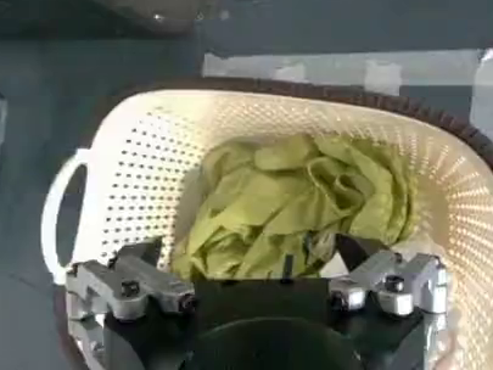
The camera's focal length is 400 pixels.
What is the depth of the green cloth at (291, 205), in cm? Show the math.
Real size ≈ 20.2 cm
Edges: (200, 205), (419, 205)
Size in the image = 419 − 200 = 219 px
Distance = focal length × real size / size in the image = 400 × 20.2 / 219 = 36.9 cm
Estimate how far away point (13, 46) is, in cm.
65.9
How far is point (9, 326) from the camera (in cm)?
60.3
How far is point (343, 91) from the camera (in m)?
0.255
